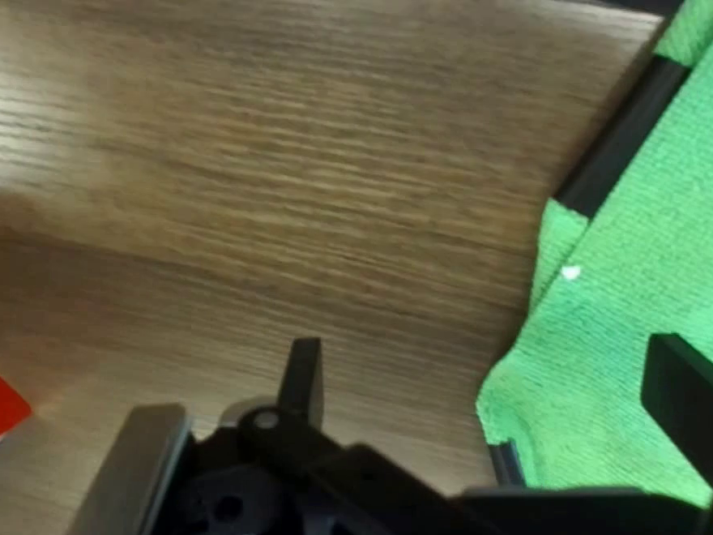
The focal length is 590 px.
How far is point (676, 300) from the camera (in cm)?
19.8
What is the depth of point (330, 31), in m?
0.193
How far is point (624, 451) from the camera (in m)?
0.218
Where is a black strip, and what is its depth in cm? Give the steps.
Pixel: (603, 163)
Opposite edges: (606, 123), (640, 146)
Apparent size = sqrt((640 - 606)**2 + (146 - 123)**2) = 41 px
Real size ~ 1.2 cm
Depth = focal length * real size / apparent size = 590 * 1.2 / 41 = 17.3 cm
